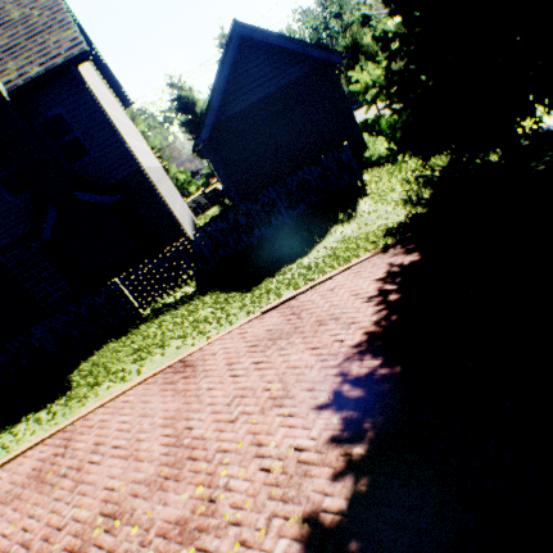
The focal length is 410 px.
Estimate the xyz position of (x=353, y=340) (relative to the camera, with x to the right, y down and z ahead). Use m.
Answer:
(1.24, 1.02, 6.35)

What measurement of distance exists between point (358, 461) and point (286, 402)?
1688mm

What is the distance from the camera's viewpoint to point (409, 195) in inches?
461

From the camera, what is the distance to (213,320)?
9957mm

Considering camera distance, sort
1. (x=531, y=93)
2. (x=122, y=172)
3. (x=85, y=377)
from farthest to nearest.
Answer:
(x=122, y=172)
(x=85, y=377)
(x=531, y=93)

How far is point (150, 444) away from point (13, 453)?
160 inches

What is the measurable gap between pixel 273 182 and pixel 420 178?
553cm

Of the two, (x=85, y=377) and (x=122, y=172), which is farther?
(x=122, y=172)

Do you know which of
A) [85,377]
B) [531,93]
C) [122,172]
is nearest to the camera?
[531,93]

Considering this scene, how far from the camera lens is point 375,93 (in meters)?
11.1

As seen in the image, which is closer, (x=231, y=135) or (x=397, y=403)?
(x=397, y=403)

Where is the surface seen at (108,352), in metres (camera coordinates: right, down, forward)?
(-4.42, 2.04, 11.25)

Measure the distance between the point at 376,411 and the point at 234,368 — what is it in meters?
3.20

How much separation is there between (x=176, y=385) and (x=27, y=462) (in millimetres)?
3181

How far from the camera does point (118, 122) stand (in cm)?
1569

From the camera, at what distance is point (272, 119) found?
15036mm

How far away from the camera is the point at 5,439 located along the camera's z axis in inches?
377

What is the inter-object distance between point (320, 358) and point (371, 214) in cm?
662

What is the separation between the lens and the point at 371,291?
763cm

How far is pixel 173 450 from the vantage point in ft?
19.4

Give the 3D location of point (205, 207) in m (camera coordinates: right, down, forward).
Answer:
(-4.59, -4.60, 28.59)

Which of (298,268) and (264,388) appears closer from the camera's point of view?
(264,388)

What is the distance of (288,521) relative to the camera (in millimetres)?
3871
